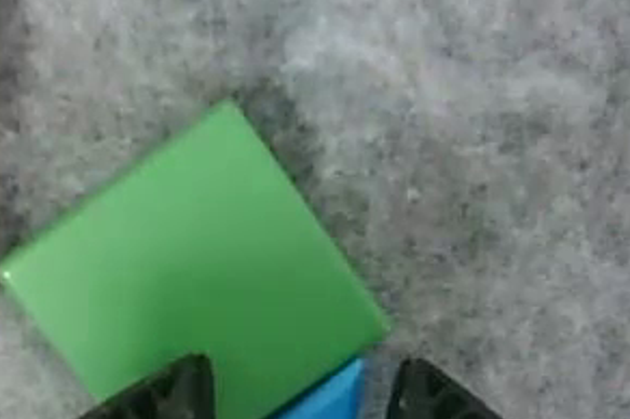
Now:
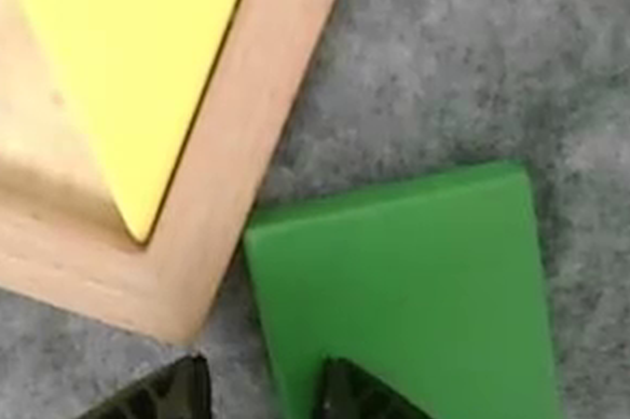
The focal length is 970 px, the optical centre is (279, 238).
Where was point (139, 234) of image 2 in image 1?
out of view
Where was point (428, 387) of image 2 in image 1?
[208, 322]
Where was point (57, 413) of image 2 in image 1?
out of view
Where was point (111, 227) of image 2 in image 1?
out of view
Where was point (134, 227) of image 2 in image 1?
out of view
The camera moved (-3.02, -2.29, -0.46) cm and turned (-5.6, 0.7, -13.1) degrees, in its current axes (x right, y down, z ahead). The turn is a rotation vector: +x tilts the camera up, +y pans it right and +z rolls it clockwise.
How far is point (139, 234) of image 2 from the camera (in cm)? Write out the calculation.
Match in image 1: out of view, so can't triangulate
Depth by eye ≈ 11.9 cm
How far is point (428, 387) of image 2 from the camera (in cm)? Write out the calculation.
Match in image 1: (208, 322)
Lens distortion: small
With the camera's turn undone = (208, 322) rotated by (5.6, -0.7, 13.1) degrees = (190, 208)
Shift in x = 190 - 428 = -238 px
Pixels from centre = 190 - 279 = -89 px
Depth = (focal length · move right - pixels from centre · move ahead) / shift = (970 · (-3.02) - (-89) · (-0.46)) / (-238) = (-2929.4 - 40.94) / (-238) = -2970.34 / (-238) = 12.5 cm
